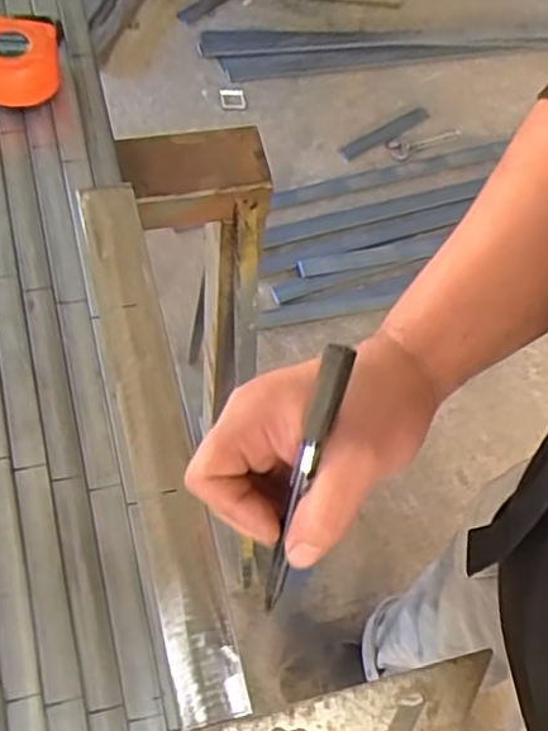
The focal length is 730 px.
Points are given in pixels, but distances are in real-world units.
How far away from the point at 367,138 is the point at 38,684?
151.0 centimetres

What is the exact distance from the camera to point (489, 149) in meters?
1.713

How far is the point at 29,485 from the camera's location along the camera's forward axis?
433 mm

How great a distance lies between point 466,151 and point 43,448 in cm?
147.8

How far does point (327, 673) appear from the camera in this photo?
1123 mm

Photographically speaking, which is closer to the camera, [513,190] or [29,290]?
[513,190]

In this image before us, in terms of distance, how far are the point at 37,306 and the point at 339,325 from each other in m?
1.044

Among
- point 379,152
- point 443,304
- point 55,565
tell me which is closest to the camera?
point 443,304

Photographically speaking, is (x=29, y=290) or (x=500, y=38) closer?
(x=29, y=290)

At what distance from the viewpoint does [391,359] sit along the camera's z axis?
0.361 meters

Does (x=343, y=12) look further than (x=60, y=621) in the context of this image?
Yes

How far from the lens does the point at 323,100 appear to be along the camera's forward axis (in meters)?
1.707

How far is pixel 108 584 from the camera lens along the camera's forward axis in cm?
41.1

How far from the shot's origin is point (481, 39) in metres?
1.865

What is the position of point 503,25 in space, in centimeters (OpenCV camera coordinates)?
(57.0, -84.1, 188.6)

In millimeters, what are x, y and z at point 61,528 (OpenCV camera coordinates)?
(-124, 95, 424)

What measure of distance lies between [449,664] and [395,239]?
4.089ft

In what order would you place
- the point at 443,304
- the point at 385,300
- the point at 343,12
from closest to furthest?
the point at 443,304
the point at 385,300
the point at 343,12

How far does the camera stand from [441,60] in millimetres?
1829

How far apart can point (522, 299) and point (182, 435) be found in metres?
0.208

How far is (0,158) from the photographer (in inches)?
21.17

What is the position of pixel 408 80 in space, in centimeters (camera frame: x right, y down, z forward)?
(31.9, -67.3, 179.2)

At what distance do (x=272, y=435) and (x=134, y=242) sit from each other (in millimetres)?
218
